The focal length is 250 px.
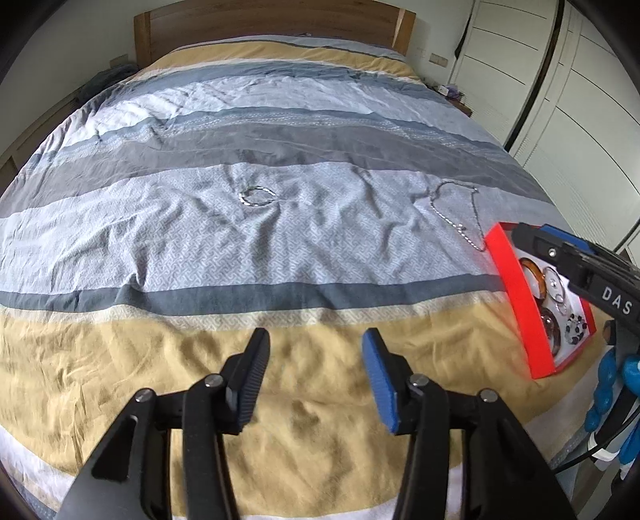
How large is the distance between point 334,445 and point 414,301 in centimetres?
14.4

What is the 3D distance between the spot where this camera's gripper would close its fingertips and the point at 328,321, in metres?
0.063

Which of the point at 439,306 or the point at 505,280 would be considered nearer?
the point at 439,306

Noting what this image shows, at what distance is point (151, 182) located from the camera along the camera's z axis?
0.257m

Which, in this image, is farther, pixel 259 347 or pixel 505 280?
pixel 505 280

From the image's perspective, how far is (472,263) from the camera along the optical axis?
0.817 ft

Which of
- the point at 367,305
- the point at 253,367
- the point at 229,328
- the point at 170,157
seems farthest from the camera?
the point at 170,157

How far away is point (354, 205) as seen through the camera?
10.73 inches

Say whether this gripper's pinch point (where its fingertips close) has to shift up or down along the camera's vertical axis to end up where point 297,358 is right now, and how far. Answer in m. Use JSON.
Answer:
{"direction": "down", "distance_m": 0.030}

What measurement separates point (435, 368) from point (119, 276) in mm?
304

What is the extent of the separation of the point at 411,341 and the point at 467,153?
48.2 centimetres

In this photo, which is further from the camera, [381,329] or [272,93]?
[272,93]

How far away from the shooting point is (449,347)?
19.3 cm

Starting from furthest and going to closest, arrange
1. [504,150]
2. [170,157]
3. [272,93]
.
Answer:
[504,150]
[272,93]
[170,157]

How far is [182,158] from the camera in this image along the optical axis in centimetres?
29.3

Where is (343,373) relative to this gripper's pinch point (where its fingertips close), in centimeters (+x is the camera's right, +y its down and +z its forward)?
(2.0, 4.2, 4.0)

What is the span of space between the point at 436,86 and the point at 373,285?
2061 mm

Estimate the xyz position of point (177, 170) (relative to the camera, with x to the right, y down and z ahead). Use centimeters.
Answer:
(-18.9, -13.3, 27.4)

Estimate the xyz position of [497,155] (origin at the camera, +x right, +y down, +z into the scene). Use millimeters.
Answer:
(514, -325, 505)

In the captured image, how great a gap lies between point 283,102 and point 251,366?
0.560 m

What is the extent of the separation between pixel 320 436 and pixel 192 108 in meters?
0.625

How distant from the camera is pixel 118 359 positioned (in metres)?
0.144

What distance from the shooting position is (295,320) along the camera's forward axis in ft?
0.621

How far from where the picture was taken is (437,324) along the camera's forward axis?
0.205m

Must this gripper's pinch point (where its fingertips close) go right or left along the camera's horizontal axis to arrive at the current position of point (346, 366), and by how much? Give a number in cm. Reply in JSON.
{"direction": "right", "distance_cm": 2.2}

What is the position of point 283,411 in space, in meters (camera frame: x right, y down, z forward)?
(-0.023, 0.097, 0.146)

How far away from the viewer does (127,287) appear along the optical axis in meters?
0.178
